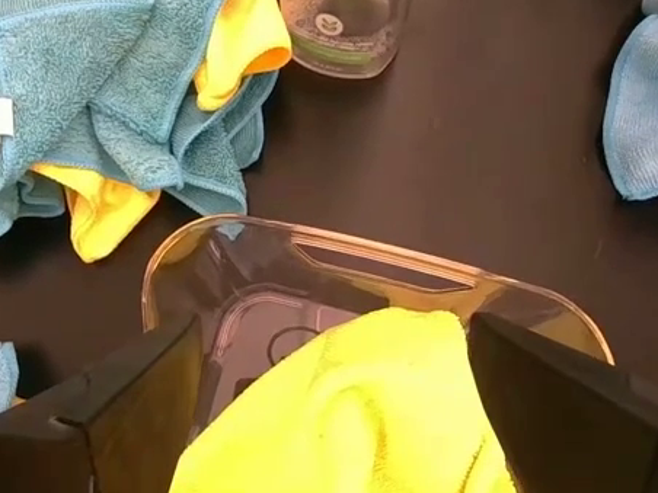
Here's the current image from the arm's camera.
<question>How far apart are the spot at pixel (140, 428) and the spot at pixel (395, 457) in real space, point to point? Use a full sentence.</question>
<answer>Measured in 3D, the distance from the spot at pixel (140, 428) to the spot at pixel (395, 457) is 146mm.</answer>
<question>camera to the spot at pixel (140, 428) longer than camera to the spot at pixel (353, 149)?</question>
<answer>no</answer>
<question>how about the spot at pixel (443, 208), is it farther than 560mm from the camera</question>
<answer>no</answer>
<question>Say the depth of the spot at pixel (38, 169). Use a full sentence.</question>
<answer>The distance from the camera to the spot at pixel (38, 169) is 229mm.</answer>
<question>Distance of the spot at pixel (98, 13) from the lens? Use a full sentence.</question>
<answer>The z-distance from the camera to the spot at pixel (98, 13) is 240mm.</answer>
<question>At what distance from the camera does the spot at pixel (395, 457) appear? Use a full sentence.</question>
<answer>In camera coordinates, the spot at pixel (395, 457) has a depth of 192mm.</answer>
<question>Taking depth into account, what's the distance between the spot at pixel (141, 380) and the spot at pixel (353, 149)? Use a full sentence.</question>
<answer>In the real scene, the spot at pixel (141, 380) and the spot at pixel (353, 149) are separated by 251mm, point to point.</answer>
